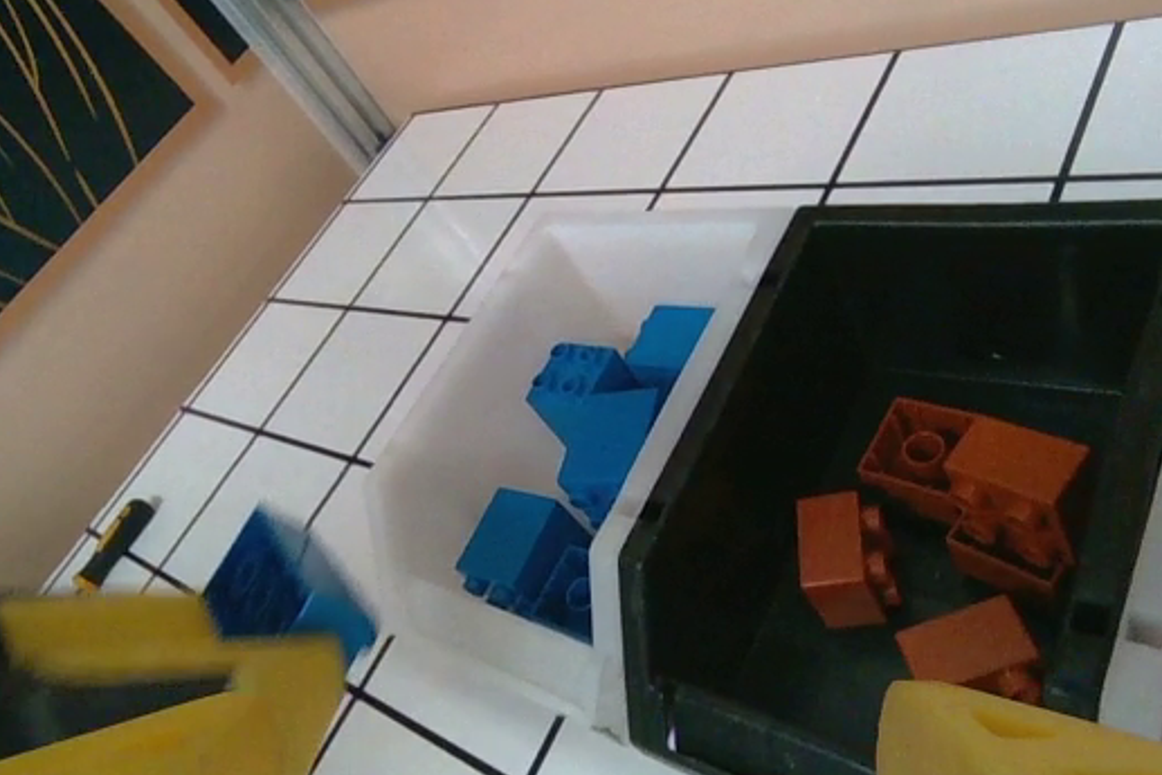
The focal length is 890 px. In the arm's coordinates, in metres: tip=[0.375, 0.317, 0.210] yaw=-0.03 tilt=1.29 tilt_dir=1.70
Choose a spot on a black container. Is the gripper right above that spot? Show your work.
Black container: pixel (1032, 315)
Where the gripper would land: below the picture
Error right in the picture ≈ 0.089 m
Error up in the picture ≈ 0.176 m
Picture right, in the arm's axes = (cos(yaw), sin(yaw)) = (cos(-0.03), sin(-0.03)) = (1.000, -0.030)
Picture up, in the arm's axes = (-sin(yaw), cos(yaw)) = (0.030, 1.000)
Move = error right × picture right + error up × picture up = 0.089 × (1.000, -0.030) + 0.176 × (0.030, 1.000) = (0.094, 0.173) m
Target = tip + move = (0.375, 0.317) + (0.094, 0.173) = (0.469, 0.490) m
Distance to move = √(0.094² + 0.173²) = 0.197 m
Lined up (within 0.02 m)? 0.197 ≥ 0.02, so no
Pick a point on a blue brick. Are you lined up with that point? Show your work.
Blue brick: pixel (277, 585)
Where the gripper would land: below the picture
Error right in the picture ≈ -0.120 m
Error up in the picture ≈ 0.093 m
Picture right, in the arm's axes = (cos(yaw), sin(yaw)) = (cos(-0.03), sin(-0.03)) = (1.000, -0.030)
Picture up, in the arm's axes = (-sin(yaw), cos(yaw)) = (0.030, 1.000)
Move = error right × picture right + error up × picture up = -0.120 × (1.000, -0.030) + 0.093 × (0.030, 1.000) = (-0.117, 0.097) m
Target = tip + move = (0.375, 0.317) + (-0.117, 0.097) = (0.258, 0.414) m
Distance to move = √((-0.117)² + 0.097²) = 0.152 m
Lined up (within 0.02 m)? 0.152 ≥ 0.02, so no
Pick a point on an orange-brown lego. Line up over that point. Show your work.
Orange-brown lego: pixel (848, 580)
Where the gripper would land: below the picture
Error right in the picture ≈ 0.011 m
Error up in the picture ≈ 0.109 m
Picture right, in the arm's axes = (cos(yaw), sin(yaw)) = (cos(-0.03), sin(-0.03)) = (1.000, -0.030)
Picture up, in the arm's axes = (-sin(yaw), cos(yaw)) = (0.030, 1.000)
Move = error right × picture right + error up × picture up = 0.011 × (1.000, -0.030) + 0.109 × (0.030, 1.000) = (0.014, 0.109) m
Target = tip + move = (0.375, 0.317) + (0.014, 0.109) = (0.389, 0.426) m
Distance to move = √(0.014² + 0.109²) = 0.110 m
Lined up before moving (within 0.02 m)? 0.110 ≥ 0.02, so no
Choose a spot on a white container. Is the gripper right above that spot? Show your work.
White container: pixel (583, 281)
Where the gripper would land: below the picture
Error right in the picture ≈ -0.061 m
Error up in the picture ≈ 0.275 m
Picture right, in the arm's axes = (cos(yaw), sin(yaw)) = (cos(-0.03), sin(-0.03)) = (1.000, -0.030)
Picture up, in the arm's axes = (-sin(yaw), cos(yaw)) = (0.030, 1.000)
Move = error right × picture right + error up × picture up = -0.061 × (1.000, -0.030) + 0.275 × (0.030, 1.000) = (-0.053, 0.277) m
Target = tip + move = (0.375, 0.317) + (-0.053, 0.277) = (0.322, 0.594) m
Distance to move = √((-0.053)² + 0.277²) = 0.282 m
Lined up (within 0.02 m)? 0.282 ≥ 0.02, so no
